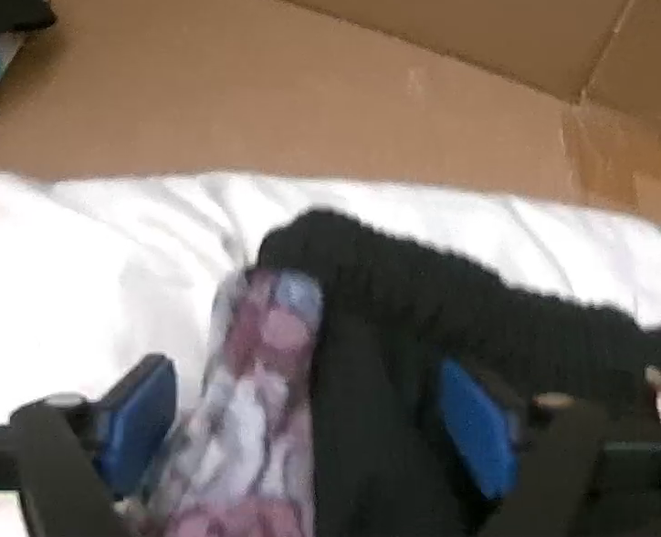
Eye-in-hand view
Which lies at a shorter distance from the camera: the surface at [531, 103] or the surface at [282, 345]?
That would be the surface at [282, 345].

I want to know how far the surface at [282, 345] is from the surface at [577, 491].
Somewhere around 8.6cm.

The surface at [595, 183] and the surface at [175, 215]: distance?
It's about 22.0cm.

